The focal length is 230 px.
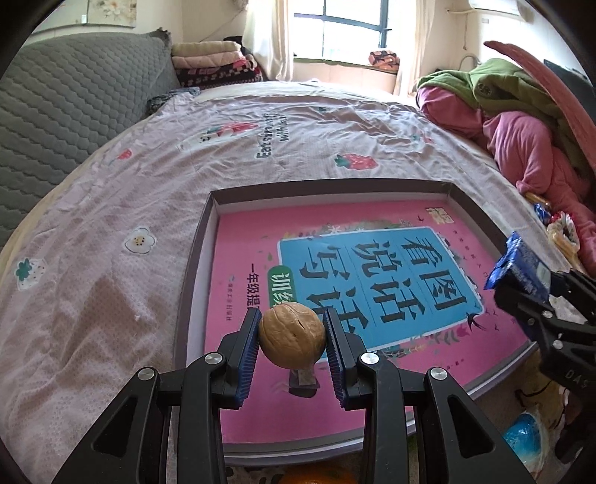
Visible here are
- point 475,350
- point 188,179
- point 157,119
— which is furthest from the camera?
point 157,119

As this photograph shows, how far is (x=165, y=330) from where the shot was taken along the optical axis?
144 mm

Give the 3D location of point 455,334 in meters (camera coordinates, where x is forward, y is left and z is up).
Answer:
(0.137, -0.123, -0.061)

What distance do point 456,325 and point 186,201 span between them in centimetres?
29.8

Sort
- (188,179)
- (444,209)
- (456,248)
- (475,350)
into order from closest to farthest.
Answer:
(475,350) < (456,248) < (444,209) < (188,179)

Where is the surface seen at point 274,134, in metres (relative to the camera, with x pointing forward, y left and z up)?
(0.391, 0.038, 0.227)

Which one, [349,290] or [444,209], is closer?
[349,290]

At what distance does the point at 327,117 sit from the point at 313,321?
1.769 ft

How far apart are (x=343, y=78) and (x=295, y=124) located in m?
2.489

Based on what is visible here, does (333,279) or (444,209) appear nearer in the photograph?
(333,279)

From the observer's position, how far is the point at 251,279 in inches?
7.07

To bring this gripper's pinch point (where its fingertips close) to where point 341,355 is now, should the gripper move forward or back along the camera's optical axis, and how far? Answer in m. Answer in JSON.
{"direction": "back", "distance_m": 0.055}

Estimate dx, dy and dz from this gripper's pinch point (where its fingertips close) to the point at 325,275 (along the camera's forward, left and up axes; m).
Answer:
(0.050, -0.024, 0.019)

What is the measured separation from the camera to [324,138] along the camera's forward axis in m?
0.388

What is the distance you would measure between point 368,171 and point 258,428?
334 millimetres

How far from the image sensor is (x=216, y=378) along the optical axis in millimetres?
67

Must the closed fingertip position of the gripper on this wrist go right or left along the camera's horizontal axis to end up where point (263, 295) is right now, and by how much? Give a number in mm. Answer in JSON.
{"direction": "left", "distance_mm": 23}

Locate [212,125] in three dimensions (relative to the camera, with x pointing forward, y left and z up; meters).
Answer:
(0.437, 0.186, 0.293)

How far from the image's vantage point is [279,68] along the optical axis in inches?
69.58

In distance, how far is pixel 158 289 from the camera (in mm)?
167

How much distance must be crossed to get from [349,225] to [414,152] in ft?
0.983

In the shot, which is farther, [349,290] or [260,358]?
[349,290]

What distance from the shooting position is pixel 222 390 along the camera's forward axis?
0.062 metres

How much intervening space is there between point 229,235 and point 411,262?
6.77 inches

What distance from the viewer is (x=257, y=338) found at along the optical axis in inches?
3.90

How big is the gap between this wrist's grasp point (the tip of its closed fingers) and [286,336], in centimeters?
3.7

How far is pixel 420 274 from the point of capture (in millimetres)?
178
